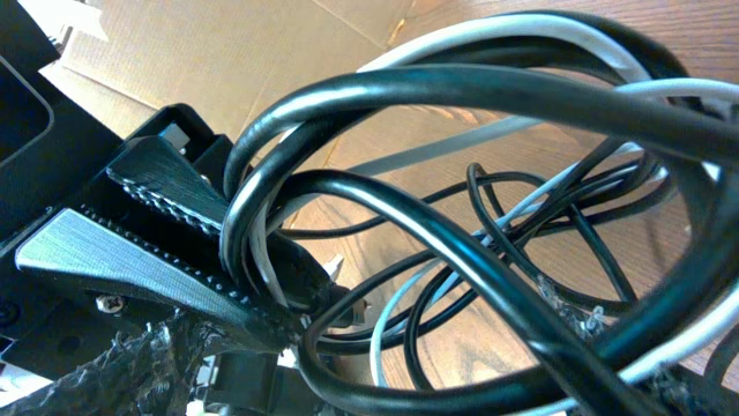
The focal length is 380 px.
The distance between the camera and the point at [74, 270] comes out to 10 cm.
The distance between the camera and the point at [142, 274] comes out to 9 cm.
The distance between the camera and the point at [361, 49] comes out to 91 cm.
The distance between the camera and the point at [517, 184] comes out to 38 cm.
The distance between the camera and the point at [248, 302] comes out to 8 cm.
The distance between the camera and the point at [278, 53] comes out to 87 cm.
